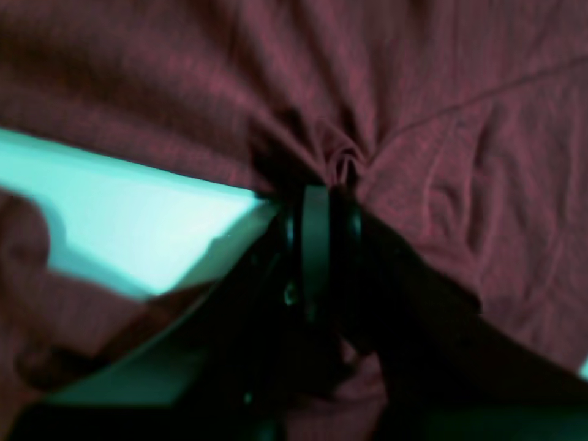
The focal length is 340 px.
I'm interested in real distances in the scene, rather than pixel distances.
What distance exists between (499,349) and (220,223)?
77mm

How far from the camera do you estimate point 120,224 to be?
99mm

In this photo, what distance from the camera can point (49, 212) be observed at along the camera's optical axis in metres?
0.095

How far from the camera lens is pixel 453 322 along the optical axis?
59 mm

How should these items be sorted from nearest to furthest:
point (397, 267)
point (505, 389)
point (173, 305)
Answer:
point (505, 389)
point (397, 267)
point (173, 305)

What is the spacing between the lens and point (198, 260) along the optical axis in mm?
104

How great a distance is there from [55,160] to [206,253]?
45 mm

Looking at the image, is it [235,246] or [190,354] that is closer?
[190,354]

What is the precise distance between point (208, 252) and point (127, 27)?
6.2cm

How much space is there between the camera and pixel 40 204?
9.4 centimetres

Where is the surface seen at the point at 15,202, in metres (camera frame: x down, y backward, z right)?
(-0.005, -0.093, -0.071)

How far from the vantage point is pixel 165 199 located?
9.8 cm

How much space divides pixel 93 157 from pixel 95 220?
0.017 metres

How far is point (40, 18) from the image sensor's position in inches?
3.28

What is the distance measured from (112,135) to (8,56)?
0.090 ft

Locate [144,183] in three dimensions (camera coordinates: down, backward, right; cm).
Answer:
(-1.0, -9.7, -4.1)

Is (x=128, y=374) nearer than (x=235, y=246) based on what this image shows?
Yes

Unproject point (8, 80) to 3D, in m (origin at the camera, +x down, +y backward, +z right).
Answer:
(-0.034, -0.088, -0.069)

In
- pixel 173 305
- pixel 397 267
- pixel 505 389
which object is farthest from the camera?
pixel 173 305

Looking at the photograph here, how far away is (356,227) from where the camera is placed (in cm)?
9.0

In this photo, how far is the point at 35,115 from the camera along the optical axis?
9.1 centimetres

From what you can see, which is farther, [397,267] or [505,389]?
[397,267]
